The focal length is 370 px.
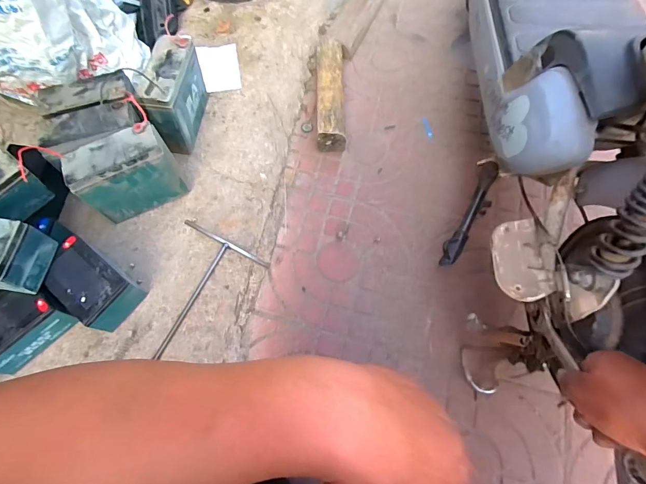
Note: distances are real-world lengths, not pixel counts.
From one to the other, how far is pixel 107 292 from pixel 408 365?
22.06 inches

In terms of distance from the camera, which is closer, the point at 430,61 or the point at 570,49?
the point at 570,49

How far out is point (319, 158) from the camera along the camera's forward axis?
91.4cm

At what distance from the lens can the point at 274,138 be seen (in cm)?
89.2

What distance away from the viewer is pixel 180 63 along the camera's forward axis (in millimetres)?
735

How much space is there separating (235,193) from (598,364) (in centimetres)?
65.9

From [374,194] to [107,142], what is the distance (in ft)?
1.841

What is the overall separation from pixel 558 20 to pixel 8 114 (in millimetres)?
1232

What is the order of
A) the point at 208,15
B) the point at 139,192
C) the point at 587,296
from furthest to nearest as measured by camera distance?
the point at 208,15
the point at 139,192
the point at 587,296

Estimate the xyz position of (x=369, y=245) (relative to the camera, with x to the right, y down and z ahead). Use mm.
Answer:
(94, 8, 808)

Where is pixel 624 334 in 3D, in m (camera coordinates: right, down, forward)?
(0.347, 0.107, 0.477)

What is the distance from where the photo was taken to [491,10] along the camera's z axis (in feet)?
2.436

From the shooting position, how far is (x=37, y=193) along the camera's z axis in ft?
2.191

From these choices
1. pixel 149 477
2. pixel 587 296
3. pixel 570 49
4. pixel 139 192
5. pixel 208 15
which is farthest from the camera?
pixel 208 15

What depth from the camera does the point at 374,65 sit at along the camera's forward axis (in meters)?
1.034

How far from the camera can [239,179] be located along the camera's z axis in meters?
0.825

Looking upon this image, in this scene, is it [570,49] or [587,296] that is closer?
[587,296]

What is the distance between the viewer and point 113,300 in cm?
61.5

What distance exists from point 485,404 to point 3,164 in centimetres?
96.1

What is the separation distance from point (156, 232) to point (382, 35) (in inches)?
32.47

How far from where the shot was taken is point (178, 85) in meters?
0.725

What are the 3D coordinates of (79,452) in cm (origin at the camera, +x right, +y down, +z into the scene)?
(-13.1, 11.3, 18.7)

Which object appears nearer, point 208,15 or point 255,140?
point 255,140
